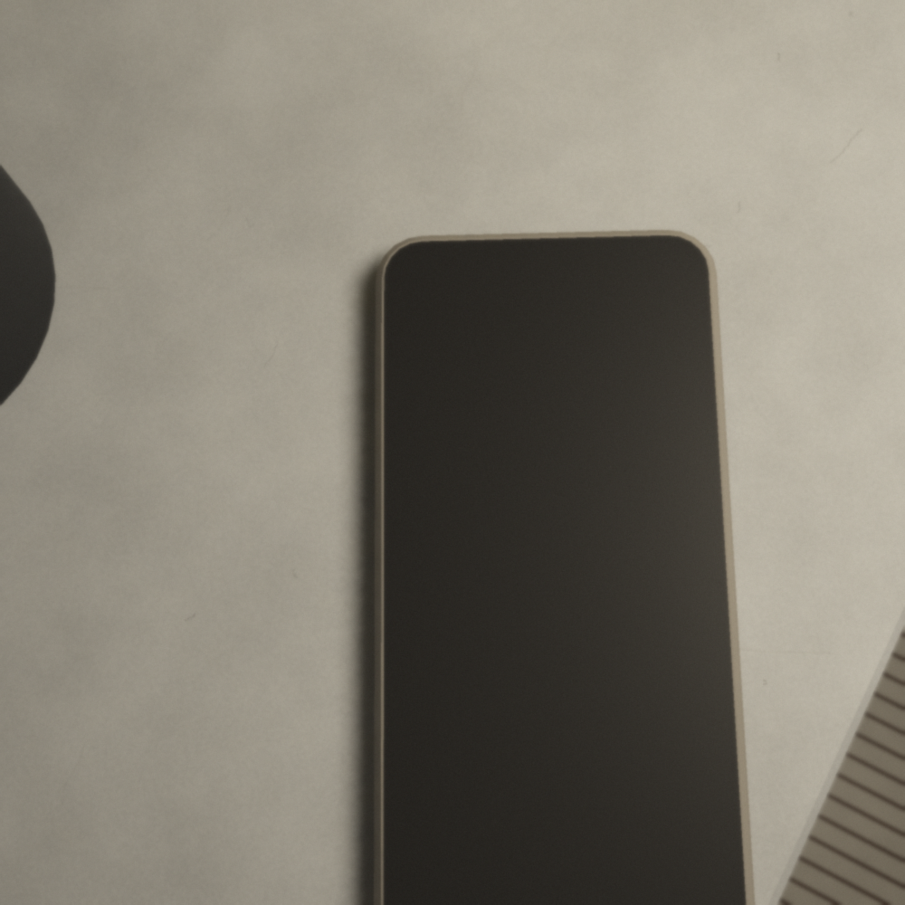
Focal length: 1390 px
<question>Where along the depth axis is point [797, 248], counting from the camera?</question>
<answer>Looks like 31.0 cm.</answer>
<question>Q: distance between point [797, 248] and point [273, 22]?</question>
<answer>approx 13.3 cm</answer>
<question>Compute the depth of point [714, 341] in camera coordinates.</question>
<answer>The depth is 29.7 cm.</answer>
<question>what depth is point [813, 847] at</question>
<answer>Maybe 114.2 cm.</answer>
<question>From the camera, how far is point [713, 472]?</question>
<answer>Looks like 29.0 cm.</answer>
